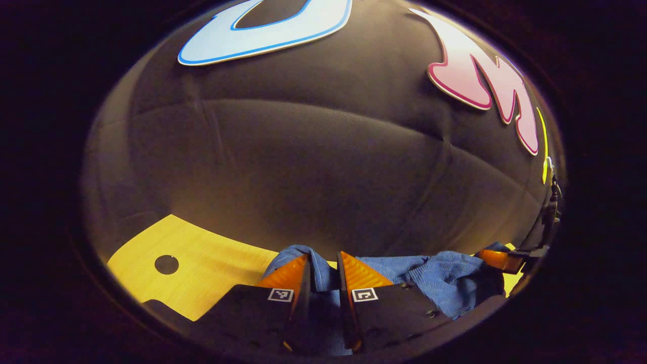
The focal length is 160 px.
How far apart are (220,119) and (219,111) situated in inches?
0.66

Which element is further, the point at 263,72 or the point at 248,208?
the point at 248,208

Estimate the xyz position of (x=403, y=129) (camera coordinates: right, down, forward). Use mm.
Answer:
(121, -93, 202)

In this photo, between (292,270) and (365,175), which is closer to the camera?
(292,270)

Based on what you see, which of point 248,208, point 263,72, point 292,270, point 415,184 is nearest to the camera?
point 292,270

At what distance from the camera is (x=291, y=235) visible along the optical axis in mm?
303

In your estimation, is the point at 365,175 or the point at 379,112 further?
the point at 365,175

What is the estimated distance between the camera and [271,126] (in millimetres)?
218

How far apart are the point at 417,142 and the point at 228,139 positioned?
307mm

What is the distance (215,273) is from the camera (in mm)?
216

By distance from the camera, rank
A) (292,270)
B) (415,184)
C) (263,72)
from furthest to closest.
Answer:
(415,184)
(263,72)
(292,270)

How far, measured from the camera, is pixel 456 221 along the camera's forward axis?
0.251m

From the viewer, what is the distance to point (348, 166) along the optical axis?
0.235m

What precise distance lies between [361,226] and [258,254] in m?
0.235

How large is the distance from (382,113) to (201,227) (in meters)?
0.497

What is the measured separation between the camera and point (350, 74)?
0.567 ft

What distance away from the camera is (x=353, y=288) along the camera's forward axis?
7.1cm

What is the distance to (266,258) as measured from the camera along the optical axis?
0.306m

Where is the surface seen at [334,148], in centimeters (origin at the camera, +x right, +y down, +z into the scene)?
(1.9, -6.0, 22.5)

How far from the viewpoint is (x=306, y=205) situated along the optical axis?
270mm

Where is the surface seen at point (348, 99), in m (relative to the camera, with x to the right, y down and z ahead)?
(0.038, -0.135, 0.194)

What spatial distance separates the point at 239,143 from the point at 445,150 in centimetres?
34.3

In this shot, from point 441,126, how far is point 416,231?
0.750 ft
